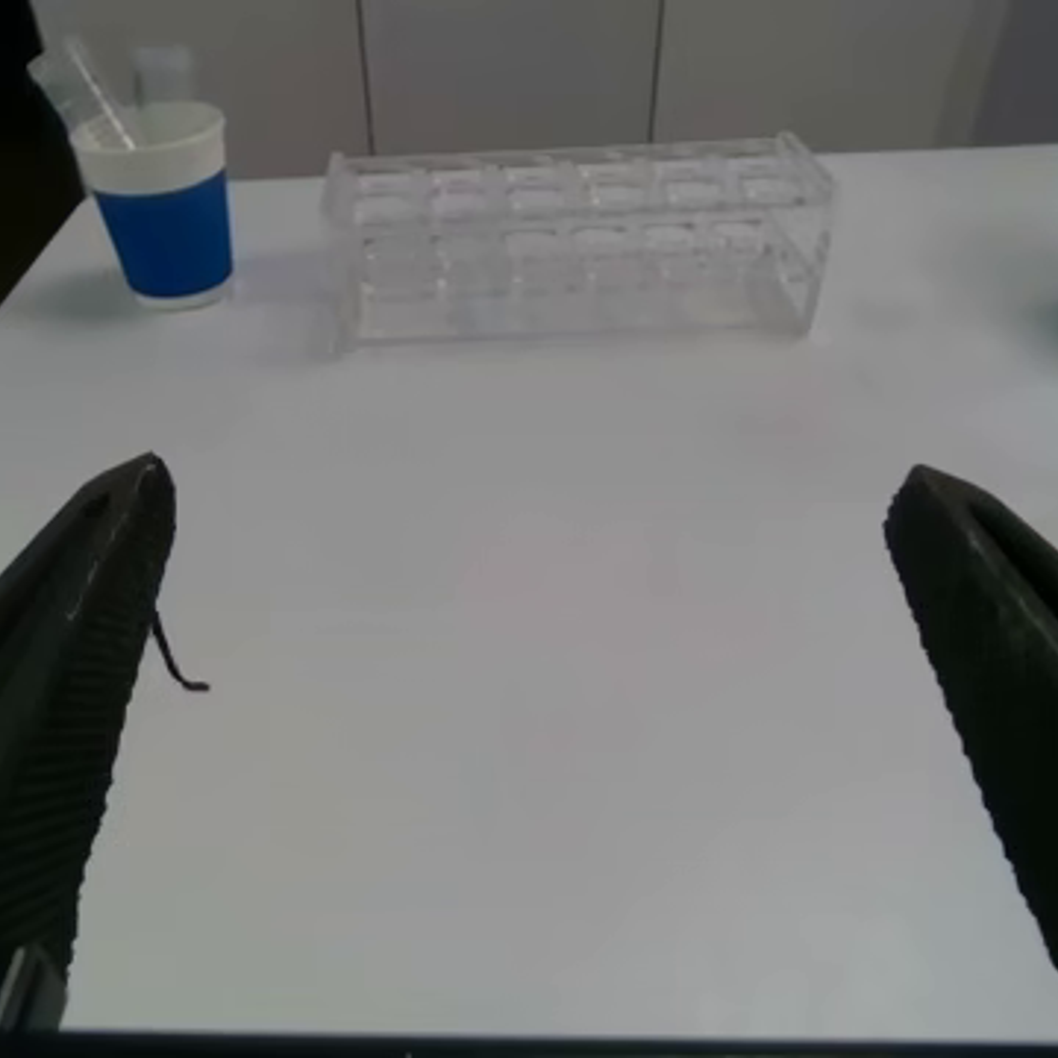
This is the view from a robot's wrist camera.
[INFO] the blue paper cup breadth (mm): 64
[INFO] longest side of the blue paper cup (mm): 104
